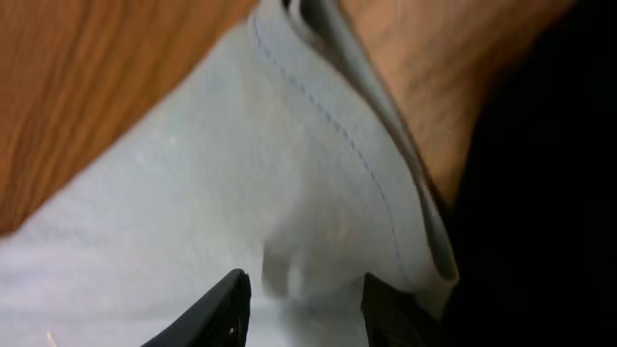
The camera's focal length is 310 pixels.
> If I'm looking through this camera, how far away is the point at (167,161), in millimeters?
approx. 122 mm
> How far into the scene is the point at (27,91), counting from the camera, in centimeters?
approx. 14.6 cm
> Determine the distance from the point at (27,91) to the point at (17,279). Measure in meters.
approx. 0.137 m
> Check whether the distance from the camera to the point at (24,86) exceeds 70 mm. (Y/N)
Y
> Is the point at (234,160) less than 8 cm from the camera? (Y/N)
N
